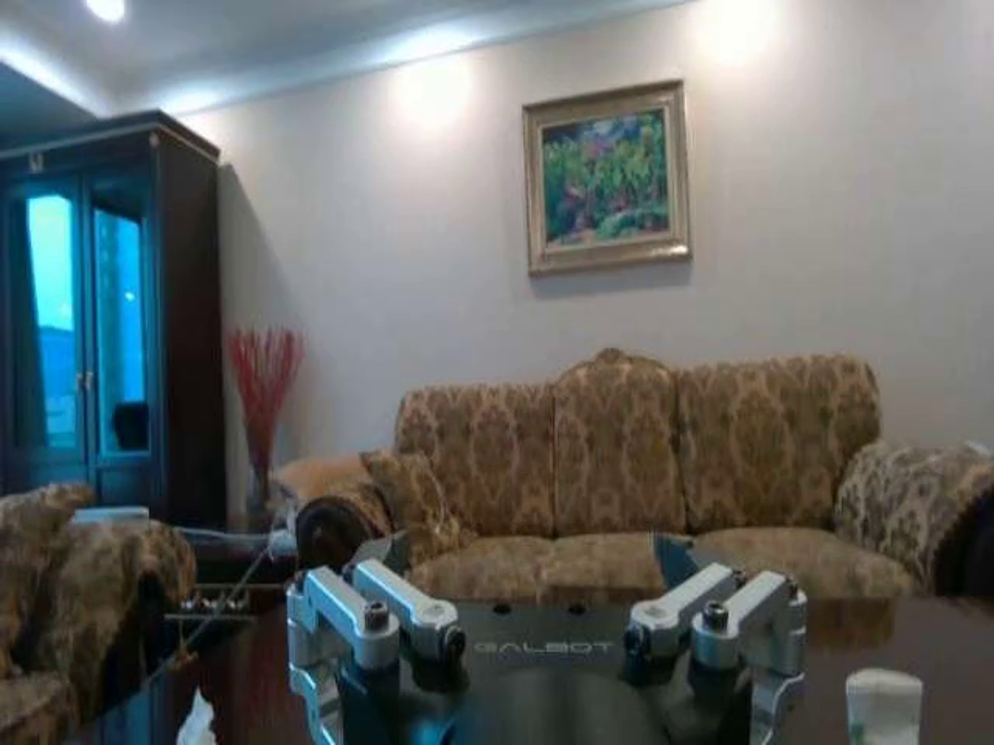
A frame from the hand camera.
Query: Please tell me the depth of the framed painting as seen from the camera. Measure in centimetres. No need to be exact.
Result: 246
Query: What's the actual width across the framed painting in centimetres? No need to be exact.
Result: 76
